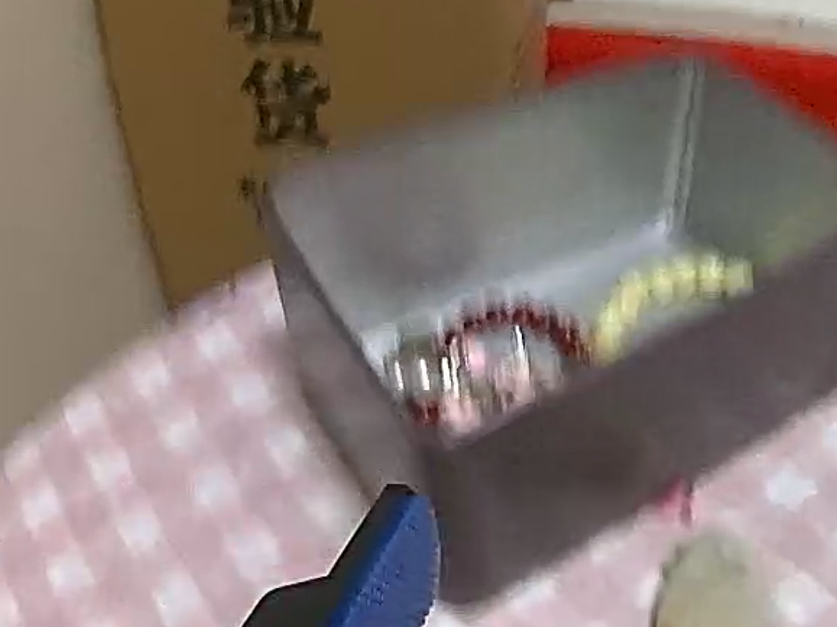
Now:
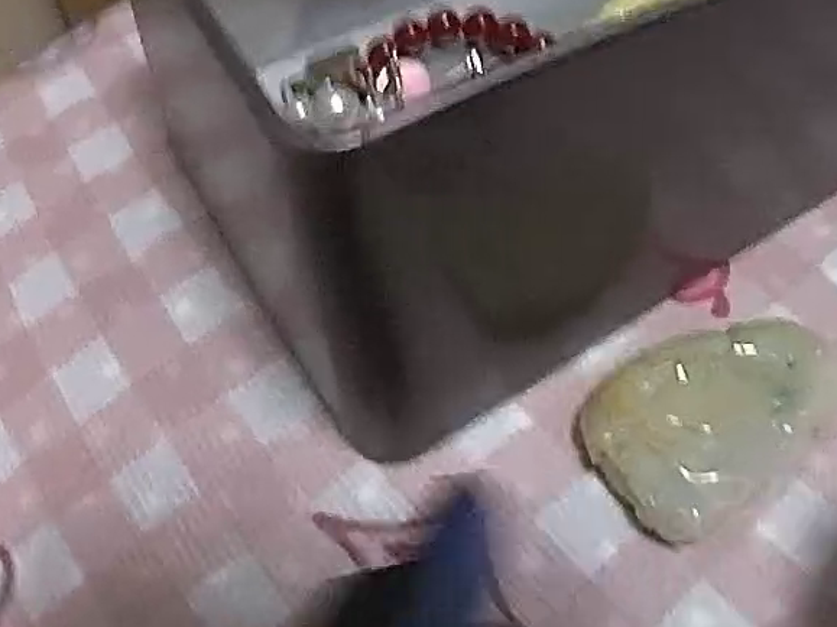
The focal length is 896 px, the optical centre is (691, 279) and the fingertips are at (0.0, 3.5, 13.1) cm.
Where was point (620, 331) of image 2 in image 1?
[614, 529]
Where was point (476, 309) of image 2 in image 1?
[520, 520]
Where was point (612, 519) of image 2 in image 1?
out of view
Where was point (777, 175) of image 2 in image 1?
[734, 421]
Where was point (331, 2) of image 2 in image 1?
[413, 283]
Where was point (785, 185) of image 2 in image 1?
[740, 426]
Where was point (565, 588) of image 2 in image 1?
out of view
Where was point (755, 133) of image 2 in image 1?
[722, 395]
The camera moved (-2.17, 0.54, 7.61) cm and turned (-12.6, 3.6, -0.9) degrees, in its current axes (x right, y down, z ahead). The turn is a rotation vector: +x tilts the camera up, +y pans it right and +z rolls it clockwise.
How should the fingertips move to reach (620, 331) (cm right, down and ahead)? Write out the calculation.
Match in image 1: (614, 529)
Lens distortion: small
Corrected for the turn = (614, 529) rotated by (12.6, -3.6, 0.9) degrees = (558, 325)
Shift in x = 558 - 620 = -62 px
Pixels from centre = 558 - 691 = -133 px
Depth = (focal length * move right - pixels from centre * move ahead) / shift = (896 * (-2.17) - (-133) * 7.61) / (-62) = (-1944.32 - (-1012.13)) / (-62) = -932.19 / (-62) = 15.0 cm
Right of the camera = (x - centre x) * depth / focal length = (620 - 691) * 15.0 / 896 = -1.2 cm
Down from the camera = (y - centre y) * depth / focal length = (331 - 279) * 15.0 / 896 = 0.9 cm
From the fingertips = (right, down, depth) - fingertips = (-1.2, 0.9, 15.0) - (0.0, 3.5, 13.1) = (-1.2, -2.6, 1.9) cm
Would closing now pinch that exact spot? no
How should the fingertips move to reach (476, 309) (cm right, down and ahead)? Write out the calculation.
Match in image 1: (520, 520)
Lens distortion: too large to triangulate
Estimated depth ~ 11.5 cm
Right of the camera = (x - centre x) * depth / focal length = (476 - 691) * 11.5 / 896 = -2.8 cm
Down from the camera = (y - centre y) * depth / focal length = (309 - 279) * 11.5 / 896 = 0.4 cm
From the fingertips = (right, down, depth) - fingertips = (-2.8, 0.4, 11.5) - (0.0, 3.5, 13.1) = (-2.8, -3.1, -1.6) cm
Would closing now pinch that exact spot? no
